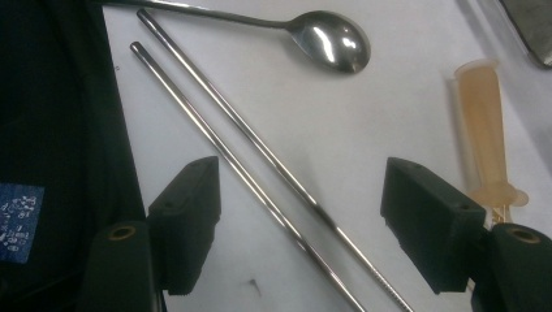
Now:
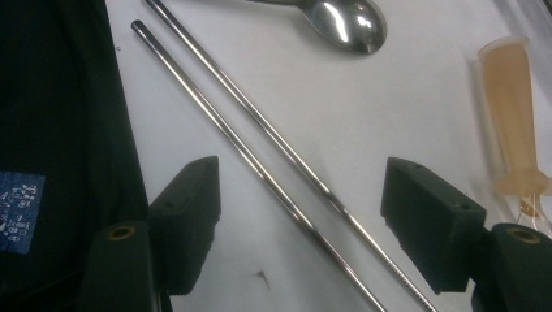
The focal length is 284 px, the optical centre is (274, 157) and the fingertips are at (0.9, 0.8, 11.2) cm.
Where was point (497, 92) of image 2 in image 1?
[472, 110]
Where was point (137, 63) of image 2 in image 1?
[135, 81]
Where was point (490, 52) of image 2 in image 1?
[464, 73]
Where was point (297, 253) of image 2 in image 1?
[286, 261]
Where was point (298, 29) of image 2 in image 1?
[288, 50]
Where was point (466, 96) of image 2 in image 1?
[444, 113]
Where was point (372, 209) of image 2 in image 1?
[358, 220]
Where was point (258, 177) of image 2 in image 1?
[249, 190]
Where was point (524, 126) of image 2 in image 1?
[494, 142]
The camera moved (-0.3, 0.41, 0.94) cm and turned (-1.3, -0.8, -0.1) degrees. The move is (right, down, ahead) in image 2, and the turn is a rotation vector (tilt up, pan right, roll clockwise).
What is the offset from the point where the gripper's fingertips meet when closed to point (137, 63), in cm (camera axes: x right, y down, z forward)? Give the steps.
Match in image 1: (135, 81)
Lens distortion: small, but the point shifts too little to triangulate reliably
Estimated depth ≈ 16.0 cm
Right of the camera = (x − centre x) × depth / focal length = (137 − 274) × 16.0 / 284 = -7.7 cm
Down from the camera = (y − centre y) × depth / focal length = (63 − 157) × 16.0 / 284 = -5.3 cm
Offset = (right, down, depth) − fingertips = (-7.7, -5.3, 16.0) − (0.9, 0.8, 11.2) = (-8.6, -6.1, 4.8) cm
Between the fingers? no
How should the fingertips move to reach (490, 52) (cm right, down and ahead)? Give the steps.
Match in image 1: (464, 73)
Lens distortion: small
Without the rotation = (464, 73) rotated by (1.3, 0.8, 0.1) degrees = (471, 65)
Parallax in x = 471 − 490 = -19 px
Pixels from centre = 471 − 274 = 197 px
Depth = (focal length × move right − pixels from centre × move ahead) / parallax = (284 × (-0.3) − 197 × 0.94) / (-19) = (-85.2 − 185.18) / (-19) = -270.38 / (-19) = 14.2 cm
Right of the camera = (x − centre x) × depth / focal length = (490 − 274) × 14.2 / 284 = 10.8 cm
Down from the camera = (y − centre y) × depth / focal length = (52 − 157) × 14.2 / 284 = -5.2 cm
Offset = (right, down, depth) − fingertips = (10.8, -5.2, 14.2) − (0.9, 0.8, 11.2) = (9.9, -6.0, 3.0) cm
Between the fingers? no
